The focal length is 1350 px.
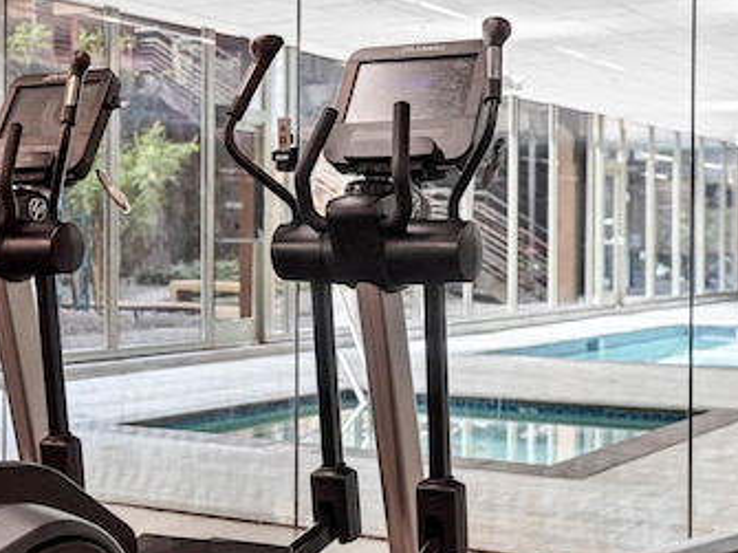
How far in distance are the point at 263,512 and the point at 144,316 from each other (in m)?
1.23

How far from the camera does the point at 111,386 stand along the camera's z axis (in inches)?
240

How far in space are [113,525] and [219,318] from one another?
299cm

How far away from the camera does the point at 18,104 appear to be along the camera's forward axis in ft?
13.1

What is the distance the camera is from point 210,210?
19.3ft

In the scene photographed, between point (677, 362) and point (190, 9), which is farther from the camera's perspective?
point (190, 9)

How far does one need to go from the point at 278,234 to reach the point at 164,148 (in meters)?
2.72

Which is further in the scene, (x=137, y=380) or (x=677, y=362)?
(x=137, y=380)

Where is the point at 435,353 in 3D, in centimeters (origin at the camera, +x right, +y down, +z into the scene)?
(16, 19, 329)

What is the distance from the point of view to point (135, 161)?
6015 mm

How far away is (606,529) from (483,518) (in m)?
0.46

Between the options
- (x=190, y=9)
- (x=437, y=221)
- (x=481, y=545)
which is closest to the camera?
(x=437, y=221)

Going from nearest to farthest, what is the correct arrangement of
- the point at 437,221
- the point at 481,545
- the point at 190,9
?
the point at 437,221
the point at 481,545
the point at 190,9

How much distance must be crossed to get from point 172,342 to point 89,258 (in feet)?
1.75

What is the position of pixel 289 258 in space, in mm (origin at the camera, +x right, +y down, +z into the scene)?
(-200, -44, 3383)

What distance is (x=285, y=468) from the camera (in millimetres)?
5273

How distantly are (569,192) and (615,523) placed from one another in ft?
4.28

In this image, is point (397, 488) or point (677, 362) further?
point (677, 362)

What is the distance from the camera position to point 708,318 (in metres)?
4.63

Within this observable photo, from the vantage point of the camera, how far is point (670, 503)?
4.77 meters

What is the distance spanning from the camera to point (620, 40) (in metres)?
4.96

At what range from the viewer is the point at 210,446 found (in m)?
5.67

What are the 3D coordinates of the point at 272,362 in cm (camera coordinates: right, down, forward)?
(-40, 35, 549)
